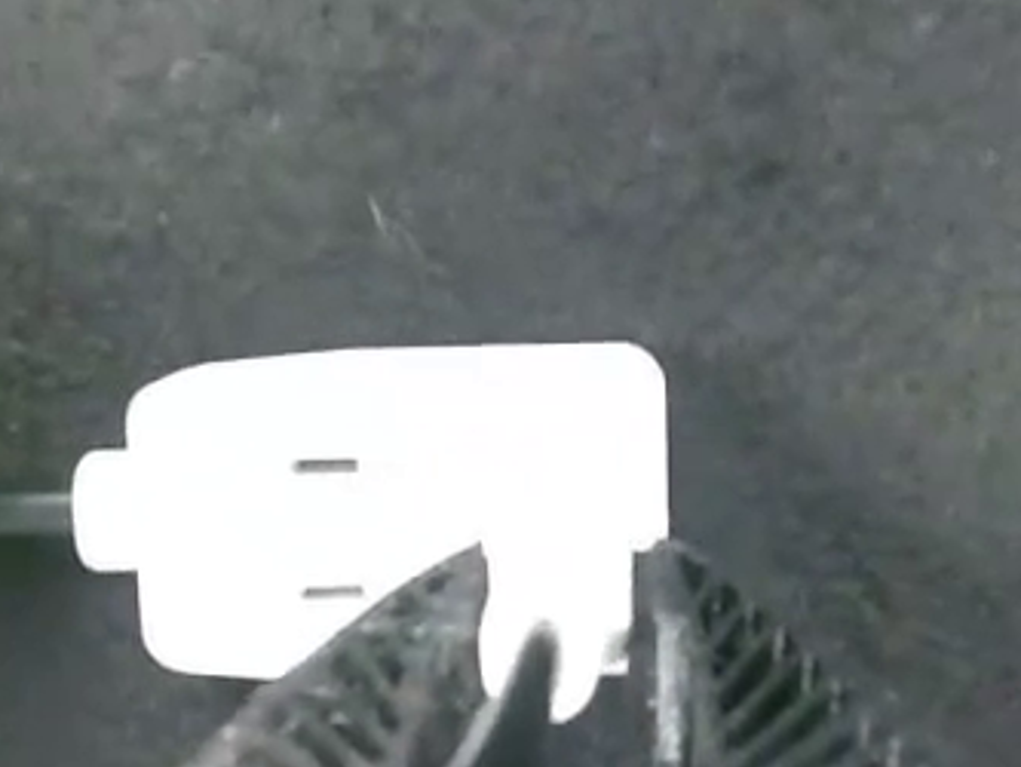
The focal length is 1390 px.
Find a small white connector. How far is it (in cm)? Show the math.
Pixel: (280, 489)
Edge pixels: (75, 532), (666, 532)
Apparent size = 666 - 75 = 591 px
True size ~ 5.7 cm
Depth = focal length * true size / apparent size = 1390 * 5.7 / 591 = 13.4 cm
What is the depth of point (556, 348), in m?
0.138
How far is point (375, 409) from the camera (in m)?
0.132
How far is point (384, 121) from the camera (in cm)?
13.9
